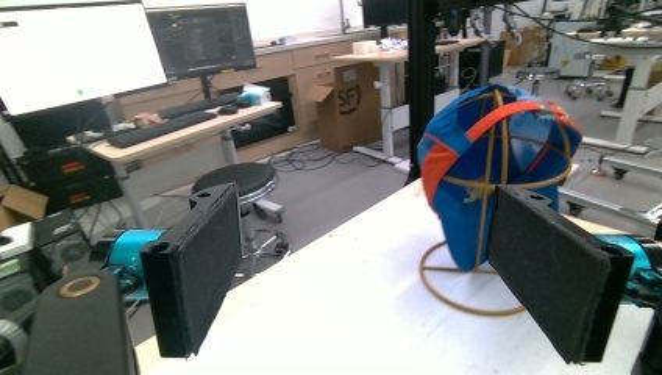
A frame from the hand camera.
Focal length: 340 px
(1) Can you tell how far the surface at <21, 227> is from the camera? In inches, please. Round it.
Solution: ~53 inches
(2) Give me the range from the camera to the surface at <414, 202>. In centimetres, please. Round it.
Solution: ~67 centimetres
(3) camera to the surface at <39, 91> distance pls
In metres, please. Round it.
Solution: ~1.25 metres
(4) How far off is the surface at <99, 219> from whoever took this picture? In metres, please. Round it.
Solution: ~2.11 metres
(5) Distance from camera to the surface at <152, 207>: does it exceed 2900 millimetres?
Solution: no
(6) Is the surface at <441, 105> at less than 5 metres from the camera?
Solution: yes
